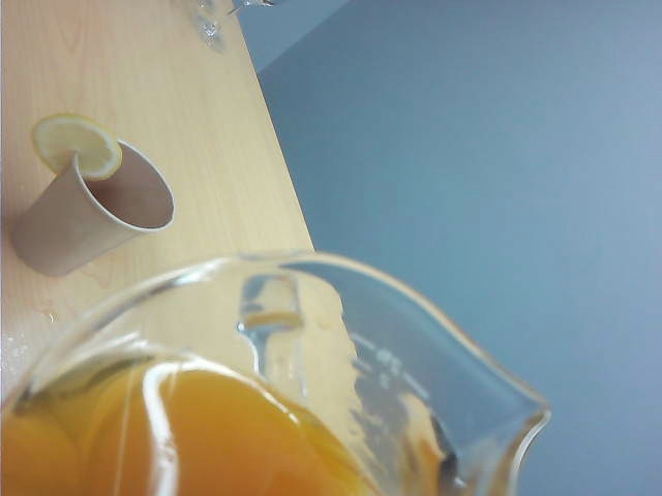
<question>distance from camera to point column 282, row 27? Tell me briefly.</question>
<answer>The z-distance from the camera to point column 282, row 27 is 2.34m.</answer>
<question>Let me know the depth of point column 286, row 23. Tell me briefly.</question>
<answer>From where the picture was taken, point column 286, row 23 is about 2.33m away.</answer>
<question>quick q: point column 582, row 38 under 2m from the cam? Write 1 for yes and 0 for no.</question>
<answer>1</answer>
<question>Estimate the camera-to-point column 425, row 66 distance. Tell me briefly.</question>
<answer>Seen from the camera, point column 425, row 66 lies at a depth of 1.90m.</answer>
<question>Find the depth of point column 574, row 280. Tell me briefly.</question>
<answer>Point column 574, row 280 has a depth from the camera of 1.36m.</answer>
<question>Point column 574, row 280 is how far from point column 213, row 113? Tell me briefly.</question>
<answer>The straight-line distance between point column 213, row 113 and point column 574, row 280 is 1.14m.</answer>
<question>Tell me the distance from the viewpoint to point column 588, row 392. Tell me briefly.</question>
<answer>The range from the camera to point column 588, row 392 is 1.28m.</answer>
